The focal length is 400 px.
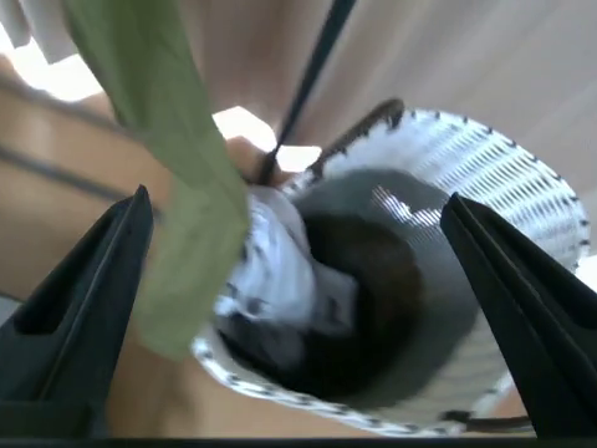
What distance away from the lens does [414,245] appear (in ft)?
2.665

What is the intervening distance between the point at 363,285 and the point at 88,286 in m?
0.815

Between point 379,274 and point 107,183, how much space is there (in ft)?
1.956

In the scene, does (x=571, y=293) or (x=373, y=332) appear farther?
(x=373, y=332)

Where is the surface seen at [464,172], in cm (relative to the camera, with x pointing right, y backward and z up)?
(26.7, -66.3, 8.3)

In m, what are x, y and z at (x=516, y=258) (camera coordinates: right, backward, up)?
(0.076, -0.145, -0.012)

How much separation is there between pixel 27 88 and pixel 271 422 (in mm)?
822

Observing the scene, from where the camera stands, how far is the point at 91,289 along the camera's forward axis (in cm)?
12.5

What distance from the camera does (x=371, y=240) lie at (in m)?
0.860

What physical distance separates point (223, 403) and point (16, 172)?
1.930ft

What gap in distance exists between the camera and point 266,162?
90.2 centimetres

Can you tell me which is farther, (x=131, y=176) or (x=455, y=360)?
(x=131, y=176)

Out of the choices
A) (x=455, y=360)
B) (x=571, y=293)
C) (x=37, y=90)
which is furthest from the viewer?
(x=37, y=90)

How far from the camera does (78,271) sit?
0.436 feet

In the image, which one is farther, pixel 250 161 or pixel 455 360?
pixel 250 161

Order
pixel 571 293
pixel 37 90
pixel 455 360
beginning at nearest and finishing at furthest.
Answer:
pixel 571 293
pixel 455 360
pixel 37 90

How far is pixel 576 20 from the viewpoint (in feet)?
1.969

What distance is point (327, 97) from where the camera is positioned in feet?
2.659

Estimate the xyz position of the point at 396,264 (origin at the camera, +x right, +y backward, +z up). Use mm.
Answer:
(204, -853, -84)

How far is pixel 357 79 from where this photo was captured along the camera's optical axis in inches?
29.71

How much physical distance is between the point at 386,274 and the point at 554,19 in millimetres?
520

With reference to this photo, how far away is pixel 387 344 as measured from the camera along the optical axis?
82.4cm

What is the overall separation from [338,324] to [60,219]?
591 mm
